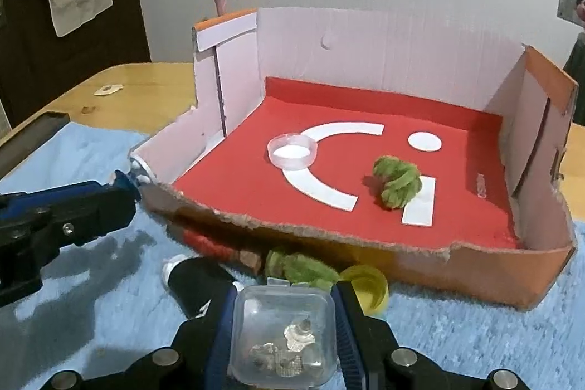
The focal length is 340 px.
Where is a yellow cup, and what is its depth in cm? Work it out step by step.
Position in the image: (368, 286)
Edge pixels: (352, 265), (385, 309)
Apparent size = sqrt((385 - 352)^2 + (309 - 265)^2) = 55 px
Physical size ≈ 2.9 cm
Depth = focal length * physical size / apparent size = 340 * 2.9 / 55 = 17.9 cm
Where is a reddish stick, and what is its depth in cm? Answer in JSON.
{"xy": [218, 247], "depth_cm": 20.5}
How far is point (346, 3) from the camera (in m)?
1.039
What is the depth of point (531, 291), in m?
0.151
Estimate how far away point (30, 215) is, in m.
0.093
